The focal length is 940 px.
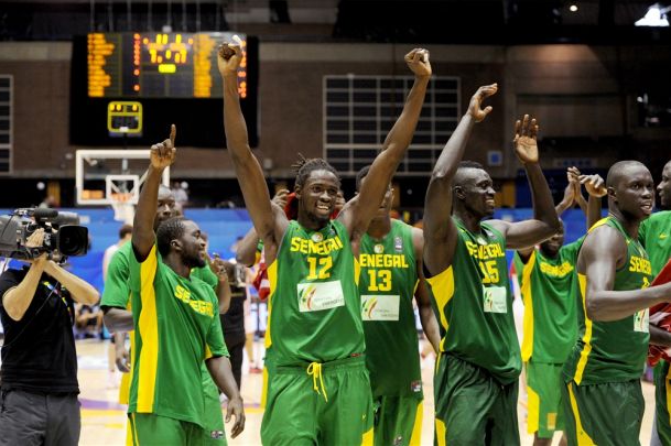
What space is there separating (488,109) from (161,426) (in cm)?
222

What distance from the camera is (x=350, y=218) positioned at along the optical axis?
4.59m

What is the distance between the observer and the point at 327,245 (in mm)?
4356

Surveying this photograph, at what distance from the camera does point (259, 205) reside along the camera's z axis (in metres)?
4.36

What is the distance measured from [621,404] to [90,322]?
42.8ft

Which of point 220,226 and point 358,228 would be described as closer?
point 358,228

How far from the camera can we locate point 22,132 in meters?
22.9

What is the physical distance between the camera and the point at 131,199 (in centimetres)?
1362

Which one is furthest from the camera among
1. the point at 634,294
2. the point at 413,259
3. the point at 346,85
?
the point at 346,85

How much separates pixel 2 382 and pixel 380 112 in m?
18.9

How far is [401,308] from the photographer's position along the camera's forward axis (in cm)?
559

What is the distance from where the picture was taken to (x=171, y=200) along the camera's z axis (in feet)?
20.5

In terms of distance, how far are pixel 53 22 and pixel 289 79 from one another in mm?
5818

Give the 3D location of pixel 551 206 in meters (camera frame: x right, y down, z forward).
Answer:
(1.14, -0.09, 4.98)

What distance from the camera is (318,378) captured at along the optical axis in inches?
165

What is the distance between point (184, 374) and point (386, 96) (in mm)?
18907

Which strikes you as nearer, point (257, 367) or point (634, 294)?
point (634, 294)

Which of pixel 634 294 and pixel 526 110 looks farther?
pixel 526 110

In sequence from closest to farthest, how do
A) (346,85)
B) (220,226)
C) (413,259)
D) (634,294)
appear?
(634,294)
(413,259)
(220,226)
(346,85)

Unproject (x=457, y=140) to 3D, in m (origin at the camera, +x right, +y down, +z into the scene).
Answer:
(0.58, -0.39, 4.46)

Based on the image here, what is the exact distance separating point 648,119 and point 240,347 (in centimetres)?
1708

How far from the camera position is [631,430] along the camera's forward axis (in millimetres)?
4611

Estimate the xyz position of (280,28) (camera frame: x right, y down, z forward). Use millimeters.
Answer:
(-1331, -4711, 22746)
